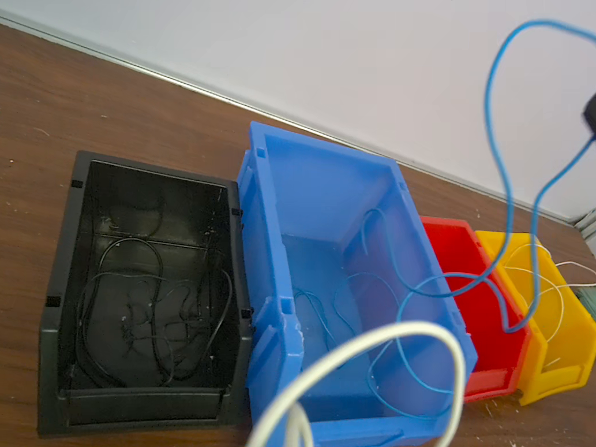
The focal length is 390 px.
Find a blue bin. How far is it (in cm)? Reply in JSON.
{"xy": [349, 434], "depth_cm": 27.6}
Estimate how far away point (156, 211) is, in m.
0.34
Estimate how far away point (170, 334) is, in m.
0.32
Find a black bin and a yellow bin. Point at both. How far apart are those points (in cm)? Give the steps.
Black bin: at (139, 423), depth ~ 24.8 cm
Yellow bin: at (559, 374), depth ~ 43.2 cm
Gap across the image ~ 39.0 cm
Depth gap = 43.2 - 24.8 = 18.4 cm
Straight-line distance = sqrt(gap across the image**2 + depth gap**2) = sqrt(39.0**2 + 18.4**2) = 43.1 cm
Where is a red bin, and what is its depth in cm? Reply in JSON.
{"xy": [489, 384], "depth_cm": 39.4}
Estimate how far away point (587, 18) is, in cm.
51.6
